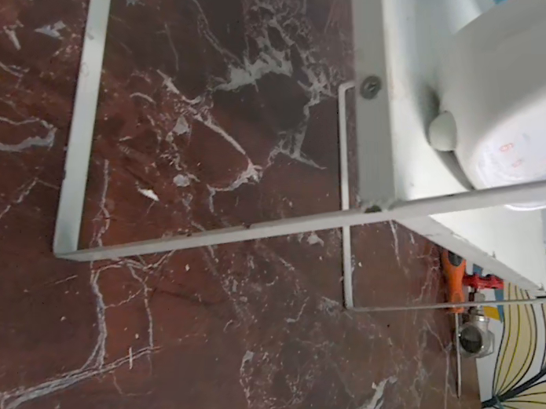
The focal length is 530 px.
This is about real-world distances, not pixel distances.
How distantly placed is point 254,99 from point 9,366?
9.35 inches

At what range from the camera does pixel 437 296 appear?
26.71 inches

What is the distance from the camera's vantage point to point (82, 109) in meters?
0.261

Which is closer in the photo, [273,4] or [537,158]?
[537,158]

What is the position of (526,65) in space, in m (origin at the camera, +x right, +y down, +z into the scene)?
(0.078, -0.041, 0.158)

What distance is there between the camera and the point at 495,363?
0.817 m

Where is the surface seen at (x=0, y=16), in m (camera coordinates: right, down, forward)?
(-0.122, -0.080, 0.232)

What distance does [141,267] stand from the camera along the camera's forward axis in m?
0.283

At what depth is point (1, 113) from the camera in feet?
0.747

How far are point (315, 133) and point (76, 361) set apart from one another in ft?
0.930

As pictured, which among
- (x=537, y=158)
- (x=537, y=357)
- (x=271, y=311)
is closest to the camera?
(x=537, y=158)

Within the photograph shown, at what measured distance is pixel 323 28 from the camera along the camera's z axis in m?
0.509

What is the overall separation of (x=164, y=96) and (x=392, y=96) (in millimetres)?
184

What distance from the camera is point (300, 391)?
1.292 feet

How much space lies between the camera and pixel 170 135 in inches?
12.37

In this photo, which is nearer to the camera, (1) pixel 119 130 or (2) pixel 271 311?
(1) pixel 119 130

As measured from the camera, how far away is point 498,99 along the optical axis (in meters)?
0.164

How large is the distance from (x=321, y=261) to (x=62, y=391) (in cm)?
24.8

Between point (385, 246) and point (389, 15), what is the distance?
41.1 centimetres

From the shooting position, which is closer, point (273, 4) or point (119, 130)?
point (119, 130)

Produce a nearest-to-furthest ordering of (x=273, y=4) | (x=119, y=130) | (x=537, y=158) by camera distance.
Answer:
(x=537, y=158) < (x=119, y=130) < (x=273, y=4)

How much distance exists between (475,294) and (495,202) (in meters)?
0.629

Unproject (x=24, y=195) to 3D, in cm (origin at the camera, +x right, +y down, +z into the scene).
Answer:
(-10.9, -0.5, 23.4)
